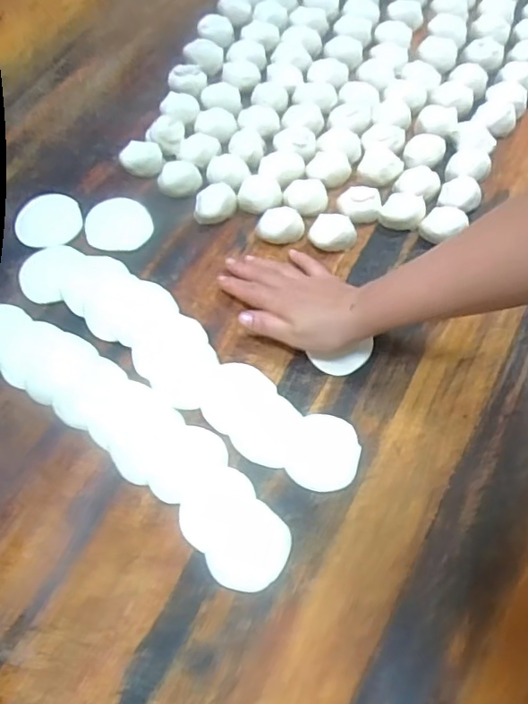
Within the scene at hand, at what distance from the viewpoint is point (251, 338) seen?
544 mm

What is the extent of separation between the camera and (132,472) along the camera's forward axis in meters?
0.48

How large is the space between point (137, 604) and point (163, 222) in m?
0.38

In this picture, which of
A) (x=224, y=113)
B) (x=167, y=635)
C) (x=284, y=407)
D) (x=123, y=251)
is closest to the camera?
(x=167, y=635)

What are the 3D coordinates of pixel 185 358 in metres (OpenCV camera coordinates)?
(-0.075, 0.006, 0.523)

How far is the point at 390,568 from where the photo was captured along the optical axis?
1.481 feet

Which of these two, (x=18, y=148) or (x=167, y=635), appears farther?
(x=18, y=148)

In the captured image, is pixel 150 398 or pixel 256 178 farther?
pixel 256 178

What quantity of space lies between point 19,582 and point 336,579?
263mm

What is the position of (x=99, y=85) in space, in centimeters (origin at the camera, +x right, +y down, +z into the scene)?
(-21.2, -34.5, 71.1)

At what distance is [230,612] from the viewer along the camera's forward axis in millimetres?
438

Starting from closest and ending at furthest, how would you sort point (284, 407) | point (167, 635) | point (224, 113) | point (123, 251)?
point (167, 635)
point (284, 407)
point (123, 251)
point (224, 113)

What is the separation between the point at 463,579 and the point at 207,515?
0.22 meters

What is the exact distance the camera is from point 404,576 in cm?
44.8

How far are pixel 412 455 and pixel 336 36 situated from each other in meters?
0.53

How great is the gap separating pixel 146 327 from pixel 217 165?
0.20m

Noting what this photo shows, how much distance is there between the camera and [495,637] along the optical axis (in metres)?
0.43

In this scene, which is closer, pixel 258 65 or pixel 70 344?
pixel 70 344

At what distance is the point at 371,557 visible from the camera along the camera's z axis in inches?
17.93

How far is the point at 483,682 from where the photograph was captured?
0.42 m

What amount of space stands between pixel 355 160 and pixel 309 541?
420 mm

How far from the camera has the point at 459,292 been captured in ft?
1.31

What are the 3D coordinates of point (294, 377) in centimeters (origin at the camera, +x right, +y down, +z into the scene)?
(3.0, 2.4, 52.7)
